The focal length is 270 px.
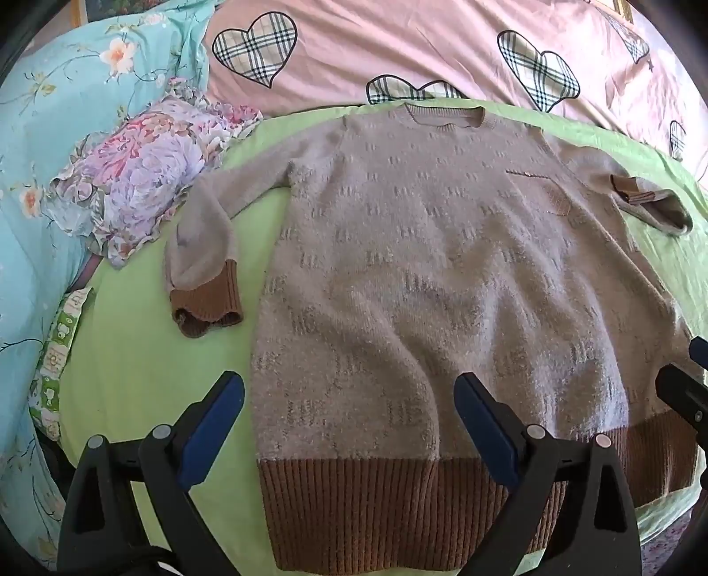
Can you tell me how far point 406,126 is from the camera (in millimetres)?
383

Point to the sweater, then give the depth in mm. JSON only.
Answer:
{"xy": [434, 284], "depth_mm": 208}

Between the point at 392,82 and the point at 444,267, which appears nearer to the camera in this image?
the point at 444,267

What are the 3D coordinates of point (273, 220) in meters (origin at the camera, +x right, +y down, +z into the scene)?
(-0.090, -0.092, 0.308)

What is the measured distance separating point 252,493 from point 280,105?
64.8 cm

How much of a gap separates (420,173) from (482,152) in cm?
12.3

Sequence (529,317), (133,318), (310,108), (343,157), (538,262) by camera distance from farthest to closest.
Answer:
(310,108) > (343,157) > (133,318) > (538,262) > (529,317)

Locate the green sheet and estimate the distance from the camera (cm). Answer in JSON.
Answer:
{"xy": [133, 355], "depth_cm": 21.8}

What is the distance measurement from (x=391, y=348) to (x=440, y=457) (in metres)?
0.08

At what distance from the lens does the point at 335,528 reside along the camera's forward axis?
0.375 ft

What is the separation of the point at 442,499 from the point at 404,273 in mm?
169

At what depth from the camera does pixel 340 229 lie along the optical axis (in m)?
0.28

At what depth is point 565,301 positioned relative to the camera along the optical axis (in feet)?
0.57

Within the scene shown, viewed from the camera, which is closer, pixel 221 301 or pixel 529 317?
pixel 529 317

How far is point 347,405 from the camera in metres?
0.17

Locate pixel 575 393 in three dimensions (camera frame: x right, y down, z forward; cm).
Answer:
(15.5, 6.5, 13.0)

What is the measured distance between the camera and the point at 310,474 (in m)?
0.14

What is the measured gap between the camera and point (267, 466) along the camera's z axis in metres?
0.14

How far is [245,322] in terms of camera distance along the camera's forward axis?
0.23 meters
